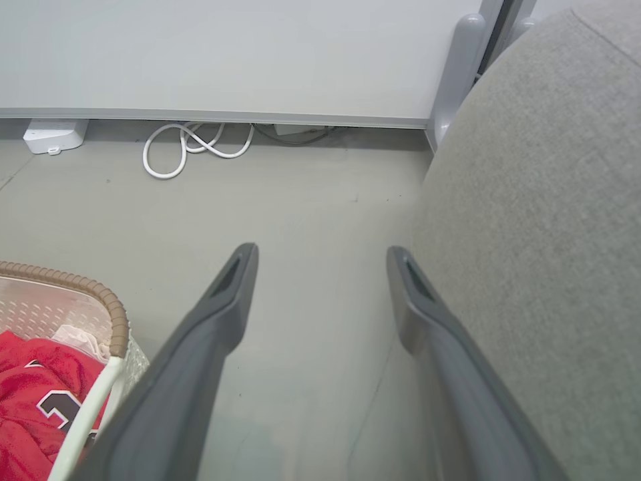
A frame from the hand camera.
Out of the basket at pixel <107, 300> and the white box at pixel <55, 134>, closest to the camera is the basket.
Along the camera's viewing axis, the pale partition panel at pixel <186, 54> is 47.9 cm out.
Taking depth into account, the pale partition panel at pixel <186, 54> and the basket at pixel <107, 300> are 40.2 cm apart.
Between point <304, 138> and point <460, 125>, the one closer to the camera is point <460, 125>.
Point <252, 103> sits 53.8 cm from the camera.
